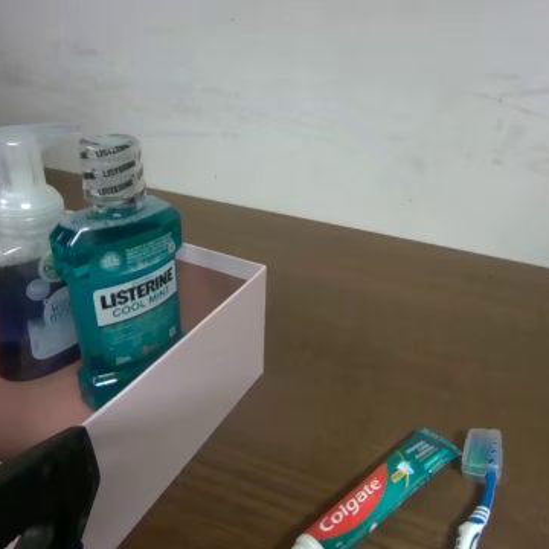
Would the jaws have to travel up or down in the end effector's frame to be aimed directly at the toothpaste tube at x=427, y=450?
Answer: down
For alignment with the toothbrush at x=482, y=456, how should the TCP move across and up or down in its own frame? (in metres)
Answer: 0.092 metres right, then 0.163 metres down
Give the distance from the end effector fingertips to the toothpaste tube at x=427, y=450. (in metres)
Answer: 0.237 metres
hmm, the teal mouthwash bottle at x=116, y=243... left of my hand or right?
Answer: left
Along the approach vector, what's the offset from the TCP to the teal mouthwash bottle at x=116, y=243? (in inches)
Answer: 7.3 inches
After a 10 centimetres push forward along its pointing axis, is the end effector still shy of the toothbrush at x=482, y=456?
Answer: yes
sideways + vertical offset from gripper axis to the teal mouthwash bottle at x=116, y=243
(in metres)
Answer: 0.123 metres left, then 0.029 metres down
